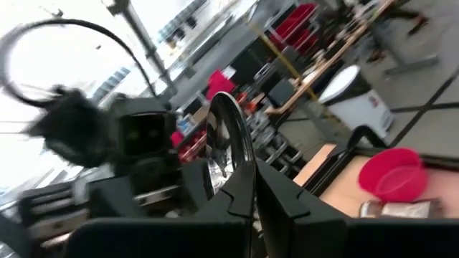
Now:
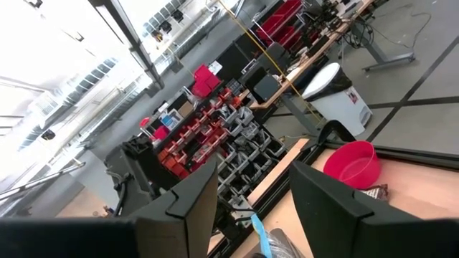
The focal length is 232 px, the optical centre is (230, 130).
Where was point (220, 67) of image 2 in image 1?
[234, 71]
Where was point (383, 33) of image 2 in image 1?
[403, 34]
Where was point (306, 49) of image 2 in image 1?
[322, 52]
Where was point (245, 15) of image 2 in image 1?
[258, 20]
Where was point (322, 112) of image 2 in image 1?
[340, 117]
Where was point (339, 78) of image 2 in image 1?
[358, 81]
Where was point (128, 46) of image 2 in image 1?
[144, 53]
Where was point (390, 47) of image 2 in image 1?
[411, 49]
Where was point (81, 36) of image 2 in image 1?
[98, 45]
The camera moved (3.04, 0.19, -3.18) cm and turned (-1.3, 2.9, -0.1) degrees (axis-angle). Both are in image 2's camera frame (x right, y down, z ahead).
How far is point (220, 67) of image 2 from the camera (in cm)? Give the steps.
Match in image 1: (234, 71)
Lens distortion: small
Without the rotation = (234, 71) rotated by (1.3, -2.9, 0.1) degrees = (222, 65)
Parallax in x = 222 - 220 = 2 px, too small to triangulate
Depth ≈ 491.5 cm
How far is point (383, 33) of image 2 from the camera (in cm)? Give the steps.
Match in image 1: (403, 34)
Lens distortion: small
Without the rotation = (403, 34) rotated by (1.3, -2.9, 0.1) degrees = (387, 32)
Parallax in x = 387 - 383 = 4 px, too small to triangulate
Depth ≈ 349.5 cm
